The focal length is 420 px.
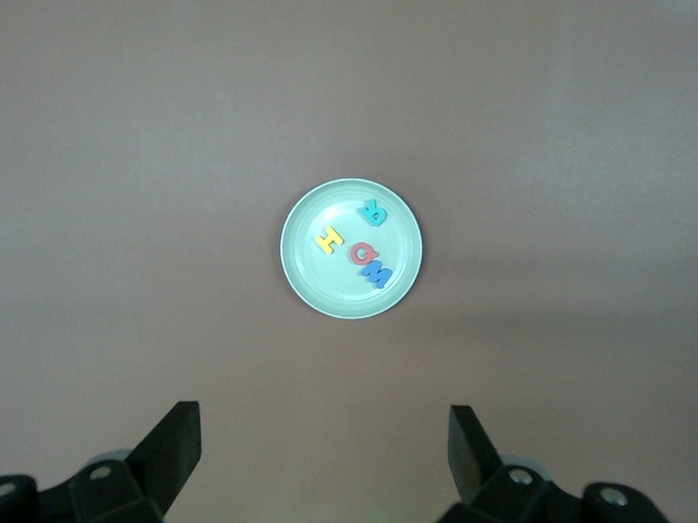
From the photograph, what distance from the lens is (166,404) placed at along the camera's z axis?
0.665 meters

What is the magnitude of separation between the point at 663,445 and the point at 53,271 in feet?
3.205

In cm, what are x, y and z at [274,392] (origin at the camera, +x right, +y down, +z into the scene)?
(-12.2, 19.7, 65.7)

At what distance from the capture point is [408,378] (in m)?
0.647

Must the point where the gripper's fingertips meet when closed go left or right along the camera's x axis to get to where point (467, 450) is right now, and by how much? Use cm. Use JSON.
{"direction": "right", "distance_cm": 4.4}

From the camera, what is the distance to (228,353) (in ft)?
2.131

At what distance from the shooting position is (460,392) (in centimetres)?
64.9

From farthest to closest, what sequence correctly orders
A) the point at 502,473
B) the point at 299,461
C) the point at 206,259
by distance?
the point at 299,461
the point at 206,259
the point at 502,473

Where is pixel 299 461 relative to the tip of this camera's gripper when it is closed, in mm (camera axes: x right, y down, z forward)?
(-74, 250, 508)

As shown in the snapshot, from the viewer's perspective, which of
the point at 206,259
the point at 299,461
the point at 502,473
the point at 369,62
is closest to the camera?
the point at 502,473

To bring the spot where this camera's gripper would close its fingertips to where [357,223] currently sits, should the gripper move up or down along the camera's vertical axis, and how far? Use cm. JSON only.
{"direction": "up", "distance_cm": 12.3}

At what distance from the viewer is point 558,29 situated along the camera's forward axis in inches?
22.43

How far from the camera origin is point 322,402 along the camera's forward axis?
2.155 feet

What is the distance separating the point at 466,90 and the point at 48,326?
0.717m

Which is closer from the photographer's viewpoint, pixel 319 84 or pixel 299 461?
pixel 319 84

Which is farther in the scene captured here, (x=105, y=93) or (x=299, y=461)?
(x=299, y=461)

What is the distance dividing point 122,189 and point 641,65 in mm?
752

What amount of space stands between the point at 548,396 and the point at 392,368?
0.800 ft

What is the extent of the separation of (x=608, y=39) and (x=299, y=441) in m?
0.735

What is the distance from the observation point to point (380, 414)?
0.658 metres

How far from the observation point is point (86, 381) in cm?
66.2

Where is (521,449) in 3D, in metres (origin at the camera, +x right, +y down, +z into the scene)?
(0.266, 0.288, 0.660)

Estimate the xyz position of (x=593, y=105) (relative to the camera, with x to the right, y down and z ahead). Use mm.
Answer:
(336, -224, 583)

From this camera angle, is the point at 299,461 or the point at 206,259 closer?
the point at 206,259

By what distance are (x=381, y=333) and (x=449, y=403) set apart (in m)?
0.155

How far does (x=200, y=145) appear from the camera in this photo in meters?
0.605

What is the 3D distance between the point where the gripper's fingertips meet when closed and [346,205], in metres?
0.467
